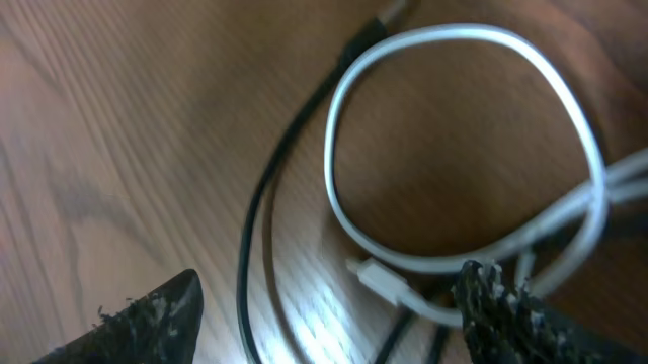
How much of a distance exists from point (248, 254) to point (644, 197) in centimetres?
14.8

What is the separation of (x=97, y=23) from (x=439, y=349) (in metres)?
0.271

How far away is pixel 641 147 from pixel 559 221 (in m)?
0.035

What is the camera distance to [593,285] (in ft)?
0.347

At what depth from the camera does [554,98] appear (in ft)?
0.387

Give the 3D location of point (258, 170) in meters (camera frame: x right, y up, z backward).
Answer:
(-0.030, 0.005, -0.156)

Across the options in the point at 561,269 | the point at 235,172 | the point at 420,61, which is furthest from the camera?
the point at 235,172

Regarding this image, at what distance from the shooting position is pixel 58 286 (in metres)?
0.192

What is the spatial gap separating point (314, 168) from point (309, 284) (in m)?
0.050

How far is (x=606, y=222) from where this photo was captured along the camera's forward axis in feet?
0.351

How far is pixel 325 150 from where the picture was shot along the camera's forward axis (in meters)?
0.145

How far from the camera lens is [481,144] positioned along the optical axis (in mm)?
124

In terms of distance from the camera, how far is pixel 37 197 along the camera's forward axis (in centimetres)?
21.1

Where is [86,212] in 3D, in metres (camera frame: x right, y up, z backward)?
(-0.139, -0.019, -0.193)

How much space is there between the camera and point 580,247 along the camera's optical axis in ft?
0.356

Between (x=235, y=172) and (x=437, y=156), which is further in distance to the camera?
(x=235, y=172)

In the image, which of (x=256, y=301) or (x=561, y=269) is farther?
(x=256, y=301)

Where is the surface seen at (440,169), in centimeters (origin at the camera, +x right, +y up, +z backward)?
(4.7, 0.4, -12.8)

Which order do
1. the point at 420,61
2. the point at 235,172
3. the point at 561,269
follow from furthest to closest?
the point at 235,172, the point at 420,61, the point at 561,269

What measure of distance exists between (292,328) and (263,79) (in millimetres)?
117

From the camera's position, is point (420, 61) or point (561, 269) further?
point (420, 61)

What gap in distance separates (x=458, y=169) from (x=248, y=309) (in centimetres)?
10.8

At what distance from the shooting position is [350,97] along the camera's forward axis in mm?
145
